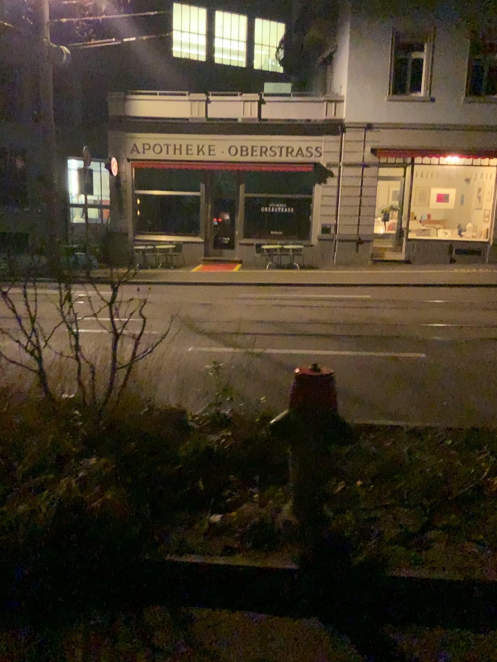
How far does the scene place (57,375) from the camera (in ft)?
11.0

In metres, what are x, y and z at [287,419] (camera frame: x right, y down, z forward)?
(0.17, 0.41, 2.40)

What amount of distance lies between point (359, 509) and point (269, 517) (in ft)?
1.45

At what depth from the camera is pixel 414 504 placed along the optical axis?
2.70 metres

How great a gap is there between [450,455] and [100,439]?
77.3 inches

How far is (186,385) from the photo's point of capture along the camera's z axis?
11.4ft

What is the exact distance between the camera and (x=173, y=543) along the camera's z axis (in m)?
2.44

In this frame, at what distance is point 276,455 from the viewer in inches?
117

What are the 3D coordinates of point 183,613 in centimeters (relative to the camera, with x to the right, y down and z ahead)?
(-25, 112, 213)

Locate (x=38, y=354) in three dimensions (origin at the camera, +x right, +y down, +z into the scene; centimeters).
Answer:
(-112, 16, 297)

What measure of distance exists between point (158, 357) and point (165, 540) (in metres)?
1.33

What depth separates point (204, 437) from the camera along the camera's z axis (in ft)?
10.6

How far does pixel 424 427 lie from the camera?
139 inches

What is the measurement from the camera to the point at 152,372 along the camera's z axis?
11.5ft

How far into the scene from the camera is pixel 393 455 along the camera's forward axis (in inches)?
126
